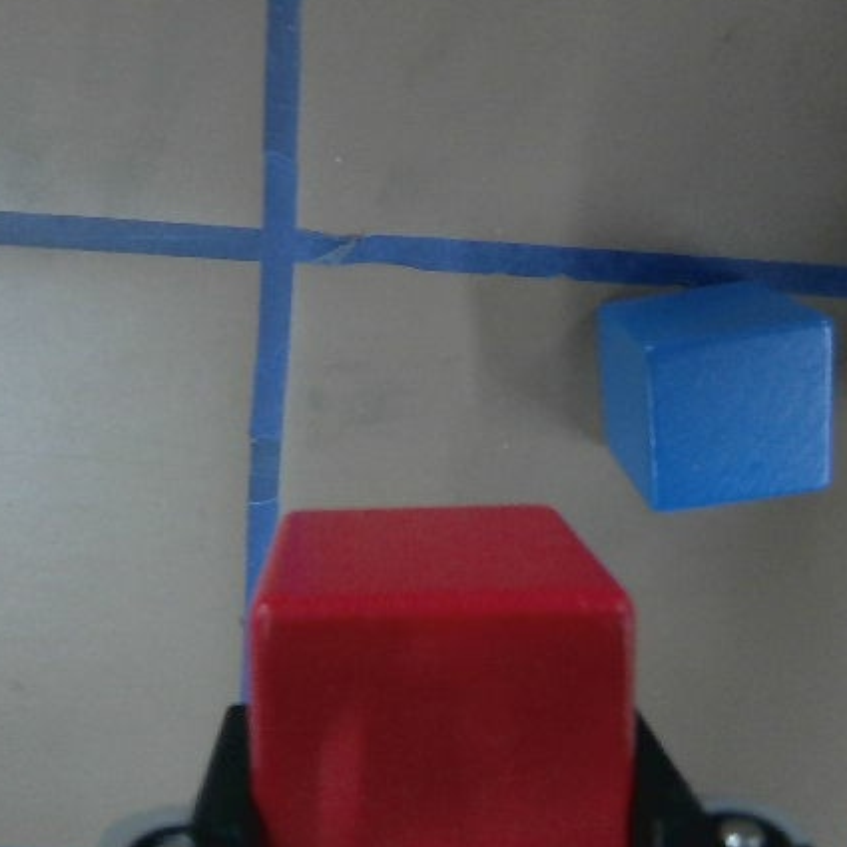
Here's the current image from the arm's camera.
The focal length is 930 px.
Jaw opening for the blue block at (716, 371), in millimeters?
Probably around 62 millimeters.
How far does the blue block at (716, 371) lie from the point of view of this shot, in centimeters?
Around 23.9 centimeters.
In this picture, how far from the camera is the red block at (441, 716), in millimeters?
I'd estimate 120 millimeters.
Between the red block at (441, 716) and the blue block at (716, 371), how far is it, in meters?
Just about 0.152 meters.
